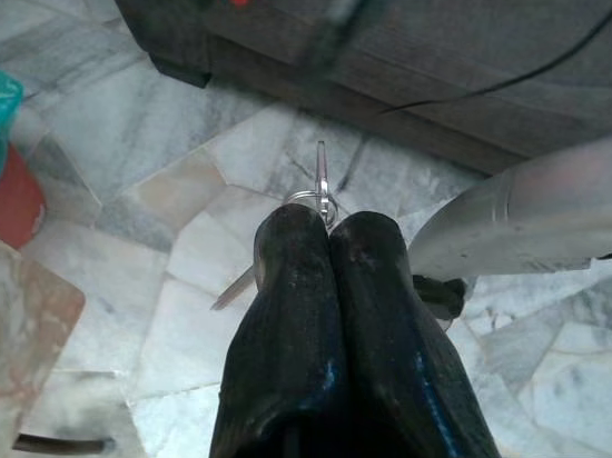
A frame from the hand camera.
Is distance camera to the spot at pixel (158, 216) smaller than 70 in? yes
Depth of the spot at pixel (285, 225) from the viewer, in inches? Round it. 3 in
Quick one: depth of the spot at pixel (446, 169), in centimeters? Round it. 105 cm
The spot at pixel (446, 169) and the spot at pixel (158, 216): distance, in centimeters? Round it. 66 cm
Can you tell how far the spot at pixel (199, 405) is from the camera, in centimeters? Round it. 81 cm
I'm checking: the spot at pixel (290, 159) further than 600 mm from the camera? yes
